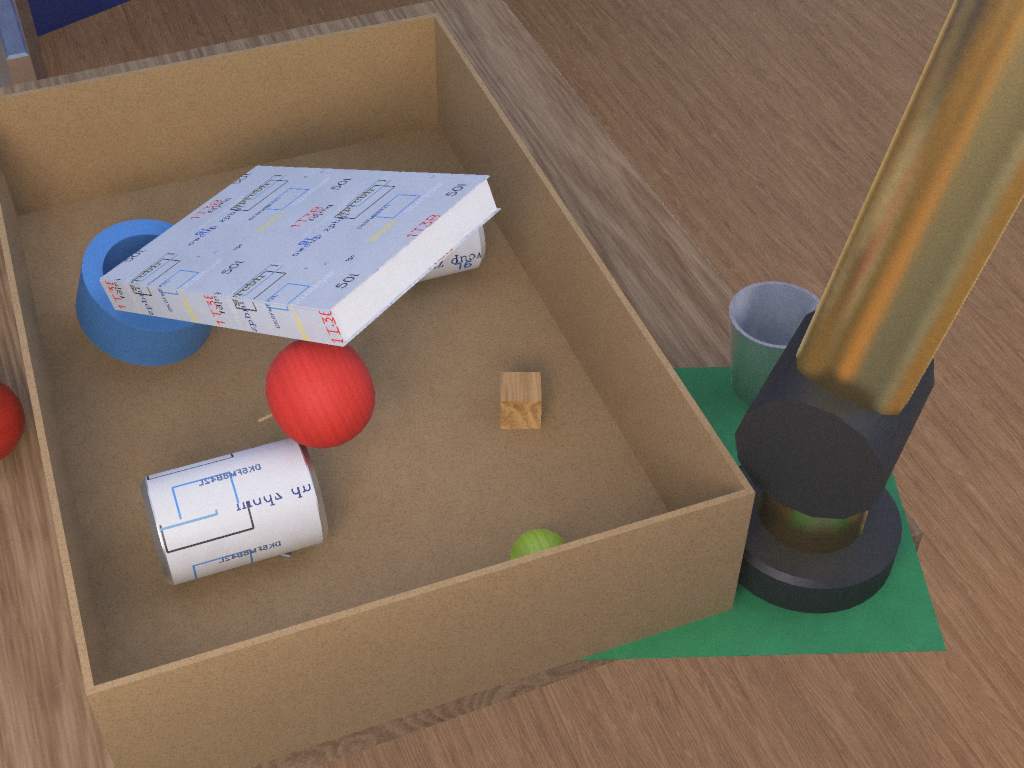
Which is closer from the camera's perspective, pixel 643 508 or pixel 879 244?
pixel 879 244

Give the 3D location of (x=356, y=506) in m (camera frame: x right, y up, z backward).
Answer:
(-0.110, -0.087, -0.973)

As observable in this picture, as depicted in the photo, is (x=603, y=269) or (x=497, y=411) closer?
(x=603, y=269)

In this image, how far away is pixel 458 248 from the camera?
111.0 cm

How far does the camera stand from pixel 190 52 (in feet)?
4.595

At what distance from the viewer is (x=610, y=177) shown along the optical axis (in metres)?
1.254

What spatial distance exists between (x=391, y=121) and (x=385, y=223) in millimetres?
383

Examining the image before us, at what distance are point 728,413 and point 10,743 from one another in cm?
55.1

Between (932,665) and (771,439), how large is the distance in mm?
1276

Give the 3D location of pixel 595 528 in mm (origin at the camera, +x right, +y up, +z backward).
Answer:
(58, -101, -960)

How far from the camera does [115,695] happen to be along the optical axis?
0.737 m

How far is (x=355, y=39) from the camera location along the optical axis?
3.965 ft

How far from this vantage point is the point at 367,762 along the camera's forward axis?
185.5cm

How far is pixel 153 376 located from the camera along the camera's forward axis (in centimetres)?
106.4

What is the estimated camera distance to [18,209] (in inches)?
47.27

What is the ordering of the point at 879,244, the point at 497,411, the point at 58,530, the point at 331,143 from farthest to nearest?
the point at 331,143, the point at 497,411, the point at 58,530, the point at 879,244

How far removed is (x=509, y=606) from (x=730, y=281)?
181.9 cm
